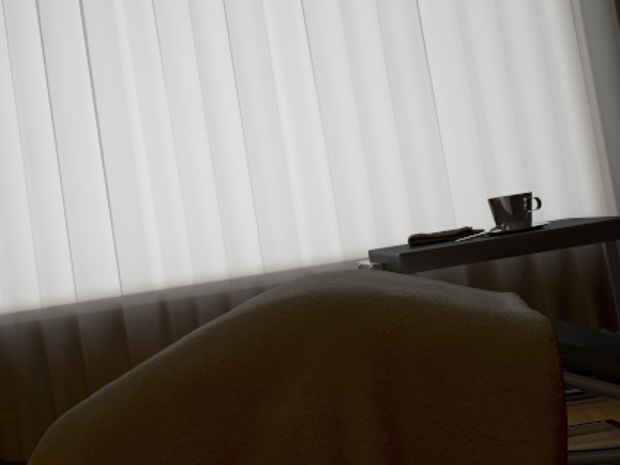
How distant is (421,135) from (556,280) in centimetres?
56

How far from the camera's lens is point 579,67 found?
374 centimetres

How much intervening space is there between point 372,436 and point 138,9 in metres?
2.21

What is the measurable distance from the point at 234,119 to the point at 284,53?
0.24 metres

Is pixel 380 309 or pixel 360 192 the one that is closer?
pixel 380 309

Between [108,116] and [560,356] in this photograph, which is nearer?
[560,356]

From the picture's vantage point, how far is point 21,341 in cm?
384

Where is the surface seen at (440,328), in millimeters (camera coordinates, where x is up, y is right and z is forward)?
(-139, 191, 1929)

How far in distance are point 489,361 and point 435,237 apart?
3.34 ft

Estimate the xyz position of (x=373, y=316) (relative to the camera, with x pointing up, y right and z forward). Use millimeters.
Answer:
(-123, 93, 1934)

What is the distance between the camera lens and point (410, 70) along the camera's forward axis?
3757mm

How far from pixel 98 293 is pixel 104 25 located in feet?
2.62

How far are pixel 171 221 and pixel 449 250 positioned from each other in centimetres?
134

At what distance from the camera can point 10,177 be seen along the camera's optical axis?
3.86 m

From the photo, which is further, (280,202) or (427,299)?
(280,202)

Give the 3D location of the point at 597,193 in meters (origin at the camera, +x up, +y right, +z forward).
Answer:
(0.11, 0.82, 3.76)

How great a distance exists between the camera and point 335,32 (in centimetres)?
378

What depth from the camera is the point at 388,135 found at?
149 inches

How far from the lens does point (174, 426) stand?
1.95m

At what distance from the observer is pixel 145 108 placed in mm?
3806

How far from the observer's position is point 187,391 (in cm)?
195
